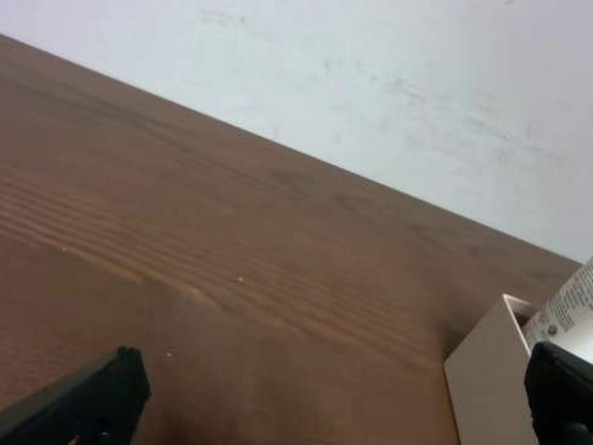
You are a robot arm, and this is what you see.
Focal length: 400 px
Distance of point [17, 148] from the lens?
That's 396 millimeters.

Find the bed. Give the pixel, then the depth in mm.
This photo doesn't show any bed.

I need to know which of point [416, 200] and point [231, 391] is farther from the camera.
My answer is point [416, 200].

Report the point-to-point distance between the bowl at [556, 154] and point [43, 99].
This image doesn't seem to have a bowl in it.

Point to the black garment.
I don't see any black garment in this image.

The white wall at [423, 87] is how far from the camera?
Depth: 543 millimeters.

